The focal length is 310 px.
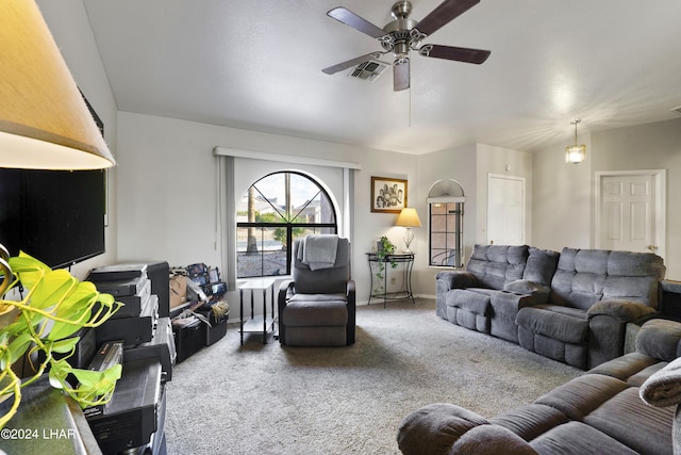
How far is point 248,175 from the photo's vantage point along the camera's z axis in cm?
403

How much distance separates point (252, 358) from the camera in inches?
111

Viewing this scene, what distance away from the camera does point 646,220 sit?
13.8 feet

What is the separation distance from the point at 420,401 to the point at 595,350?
155cm

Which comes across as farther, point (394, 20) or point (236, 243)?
point (236, 243)

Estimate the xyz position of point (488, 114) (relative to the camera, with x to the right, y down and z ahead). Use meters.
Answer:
(1.72, -1.31, 3.59)

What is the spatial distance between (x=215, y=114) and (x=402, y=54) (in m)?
2.34

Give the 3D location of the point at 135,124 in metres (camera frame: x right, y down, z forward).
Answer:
(-2.23, -1.12, 3.37)

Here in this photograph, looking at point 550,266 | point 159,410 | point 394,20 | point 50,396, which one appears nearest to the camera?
point 50,396

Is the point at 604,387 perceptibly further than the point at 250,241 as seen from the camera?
No

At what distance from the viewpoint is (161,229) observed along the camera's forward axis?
3.51 meters

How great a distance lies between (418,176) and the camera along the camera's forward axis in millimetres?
5398

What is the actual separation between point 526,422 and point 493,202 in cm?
411

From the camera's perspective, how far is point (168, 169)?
355 centimetres

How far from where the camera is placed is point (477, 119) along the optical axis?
3750 mm

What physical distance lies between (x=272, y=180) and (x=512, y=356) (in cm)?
348

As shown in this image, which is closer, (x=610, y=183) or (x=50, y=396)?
(x=50, y=396)

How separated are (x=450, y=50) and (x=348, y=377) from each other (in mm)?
2439

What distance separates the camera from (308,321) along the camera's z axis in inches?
117

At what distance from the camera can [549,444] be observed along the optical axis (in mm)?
1110

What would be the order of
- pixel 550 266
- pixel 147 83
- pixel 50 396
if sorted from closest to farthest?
pixel 50 396, pixel 147 83, pixel 550 266

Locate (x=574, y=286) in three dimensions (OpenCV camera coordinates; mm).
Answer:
(2326, 583, 3082)

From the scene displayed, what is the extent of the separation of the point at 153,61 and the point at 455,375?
11.3 feet
